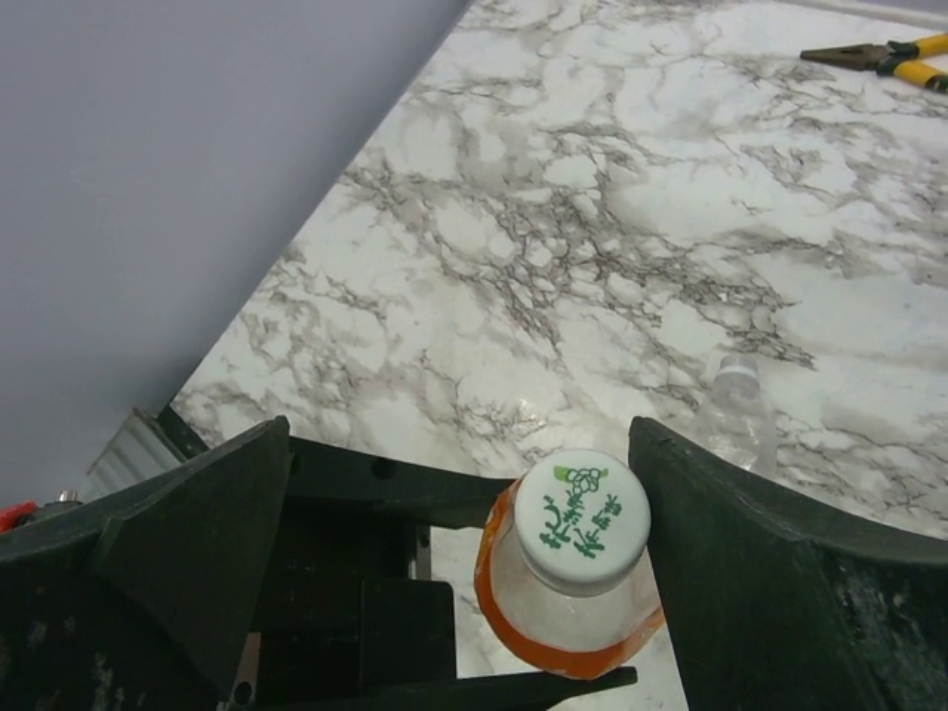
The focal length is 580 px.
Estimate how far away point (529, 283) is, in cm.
56.2
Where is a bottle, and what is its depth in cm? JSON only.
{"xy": [565, 581], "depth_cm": 12.1}
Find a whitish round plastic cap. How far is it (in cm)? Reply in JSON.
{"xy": [581, 507], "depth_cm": 12.4}
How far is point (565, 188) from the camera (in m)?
0.585
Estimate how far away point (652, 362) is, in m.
0.493
